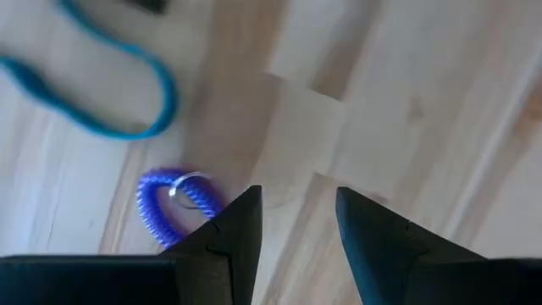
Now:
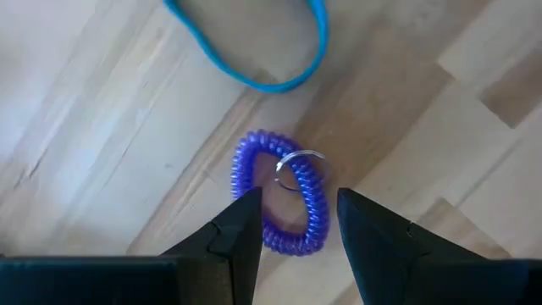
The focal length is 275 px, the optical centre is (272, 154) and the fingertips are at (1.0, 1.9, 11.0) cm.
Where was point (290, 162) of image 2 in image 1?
[181, 186]
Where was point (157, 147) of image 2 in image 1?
[78, 211]
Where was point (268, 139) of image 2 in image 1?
[161, 173]
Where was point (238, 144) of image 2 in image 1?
[138, 186]
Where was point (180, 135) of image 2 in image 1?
[92, 195]
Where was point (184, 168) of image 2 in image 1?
[106, 220]
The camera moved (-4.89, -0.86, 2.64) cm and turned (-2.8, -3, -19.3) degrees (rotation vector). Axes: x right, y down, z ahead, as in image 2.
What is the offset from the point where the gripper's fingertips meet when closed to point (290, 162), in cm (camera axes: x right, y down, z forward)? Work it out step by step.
Match in image 1: (181, 186)
Lens distortion: small
With the camera's turn undone = (181, 186) rotated by (2.8, 3, 19.3) degrees = (194, 143)
Parallax in x = 194 - 290 = -96 px
Pixels from centre = 194 - 272 = -78 px
Depth = (focal length * move right - pixels from centre * move ahead) / parallax = (275 * (-4.89) - (-78) * 2.64) / (-96) = (-1344.75 - (-205.92)) / (-96) = -1138.83 / (-96) = 11.9 cm
Right of the camera = (x - centre x) * depth / focal length = (290 - 272) * 11.9 / 275 = 0.8 cm
Down from the camera = (y - centre y) * depth / focal length = (162 - 154) * 11.9 / 275 = 0.3 cm
Offset = (right, down, depth) - fingertips = (0.8, 0.3, 11.9) - (1.0, 1.9, 11.0) = (-0.2, -1.6, 0.9) cm
Between the fingers? maybe
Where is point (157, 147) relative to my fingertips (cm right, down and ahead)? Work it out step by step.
Match in image 1: (78, 211)
Lens distortion: small
With the camera's turn undone = (78, 211) rotated by (2.8, 3, 19.3) degrees = (94, 133)
Parallax in x = 94 - 157 = -63 px
Pixels from centre = 94 - 272 = -178 px
Depth = (focal length * move right - pixels from centre * move ahead) / parallax = (275 * (-4.89) - (-178) * 2.64) / (-63) = (-1344.75 - (-469.92)) / (-63) = -874.83 / (-63) = 13.9 cm
Right of the camera = (x - centre x) * depth / focal length = (157 - 272) * 13.9 / 275 = -5.8 cm
Down from the camera = (y - centre y) * depth / focal length = (147 - 154) * 13.9 / 275 = -0.4 cm
Offset = (right, down, depth) - fingertips = (-5.8, -0.4, 13.9) - (1.0, 1.9, 11.0) = (-6.8, -2.3, 2.9) cm
Between the fingers? no
